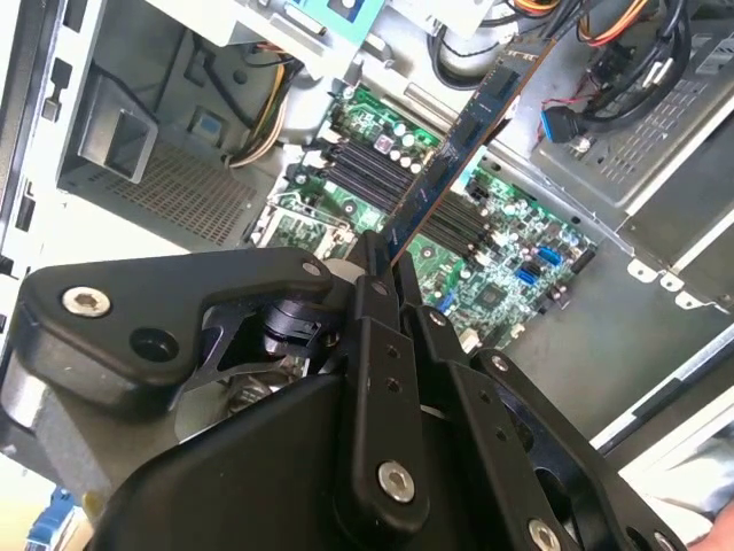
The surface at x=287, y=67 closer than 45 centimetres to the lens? Yes.
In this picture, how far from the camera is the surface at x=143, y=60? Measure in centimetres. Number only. 31.0
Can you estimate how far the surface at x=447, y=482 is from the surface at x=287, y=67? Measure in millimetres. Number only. 300
